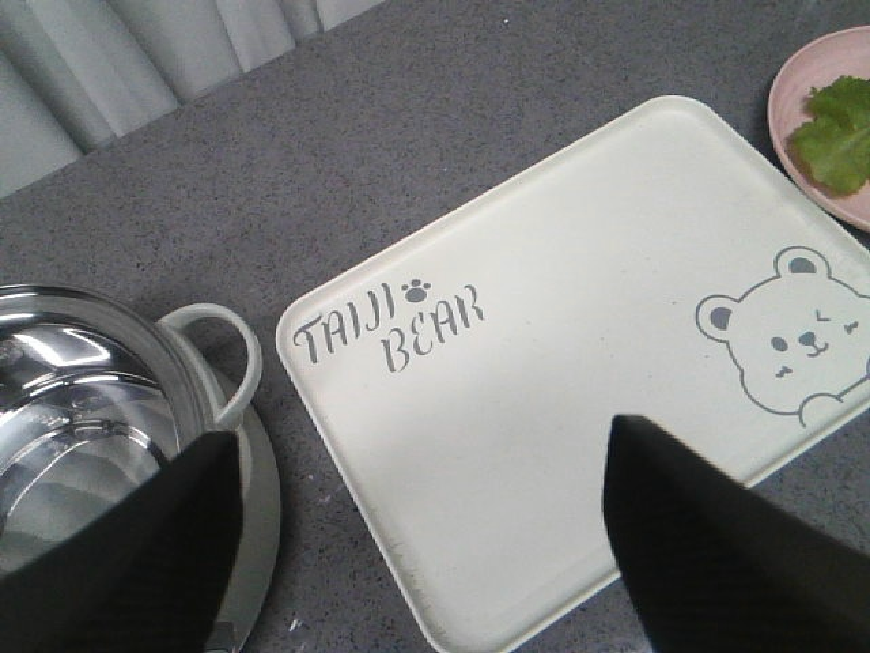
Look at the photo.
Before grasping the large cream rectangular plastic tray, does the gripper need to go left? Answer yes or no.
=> no
